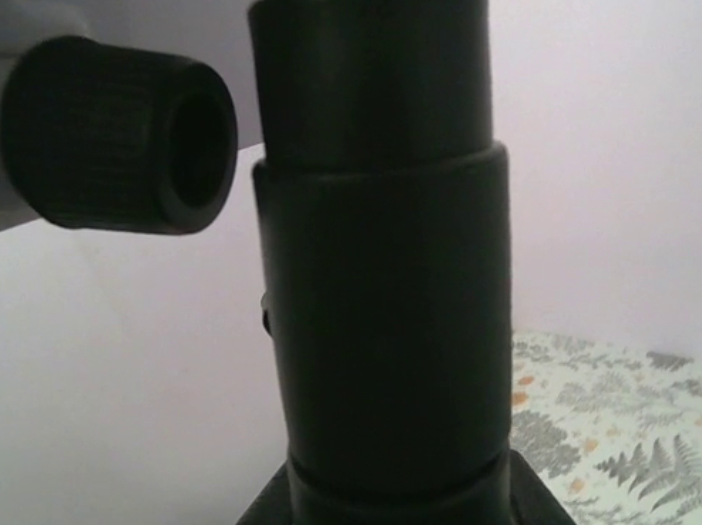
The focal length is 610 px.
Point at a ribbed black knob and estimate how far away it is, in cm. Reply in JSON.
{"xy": [116, 125], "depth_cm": 7.3}
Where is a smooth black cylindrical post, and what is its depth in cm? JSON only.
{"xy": [379, 175], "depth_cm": 5.5}
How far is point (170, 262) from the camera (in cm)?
73.4
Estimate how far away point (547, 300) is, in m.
0.853
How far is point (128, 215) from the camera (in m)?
0.077
